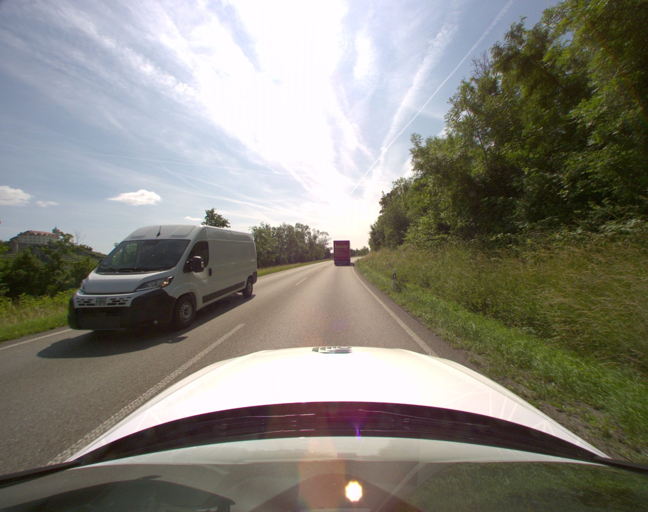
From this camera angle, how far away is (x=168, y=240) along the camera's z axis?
23.0 feet

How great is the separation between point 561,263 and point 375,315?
4.66 meters

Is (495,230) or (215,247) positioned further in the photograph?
(495,230)

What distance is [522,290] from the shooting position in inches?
207

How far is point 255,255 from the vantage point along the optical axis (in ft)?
33.1

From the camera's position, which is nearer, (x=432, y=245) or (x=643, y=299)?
(x=643, y=299)

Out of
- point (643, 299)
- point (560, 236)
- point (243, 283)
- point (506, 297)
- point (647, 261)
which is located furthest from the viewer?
point (243, 283)

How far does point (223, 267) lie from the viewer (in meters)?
6.67

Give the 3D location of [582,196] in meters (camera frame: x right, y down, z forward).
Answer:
(7.56, -1.71, 7.22)

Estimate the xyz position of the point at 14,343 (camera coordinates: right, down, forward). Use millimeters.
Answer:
(-6170, 1724, 4768)

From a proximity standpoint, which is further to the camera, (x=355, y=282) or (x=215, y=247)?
(x=355, y=282)

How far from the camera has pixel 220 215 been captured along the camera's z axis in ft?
144

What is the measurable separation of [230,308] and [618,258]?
8930 mm

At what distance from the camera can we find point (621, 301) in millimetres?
3630

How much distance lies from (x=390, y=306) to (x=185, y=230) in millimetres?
6605

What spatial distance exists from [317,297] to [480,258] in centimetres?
594

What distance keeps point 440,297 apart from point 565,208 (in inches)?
182

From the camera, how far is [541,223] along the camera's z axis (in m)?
7.91

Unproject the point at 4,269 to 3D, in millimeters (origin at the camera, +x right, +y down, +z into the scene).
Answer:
(-21770, 998, 16310)

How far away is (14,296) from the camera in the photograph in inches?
666

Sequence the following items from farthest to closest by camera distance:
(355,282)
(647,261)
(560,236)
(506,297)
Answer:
(355,282) → (560,236) → (506,297) → (647,261)

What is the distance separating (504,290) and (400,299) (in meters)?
2.92

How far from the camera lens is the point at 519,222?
942cm
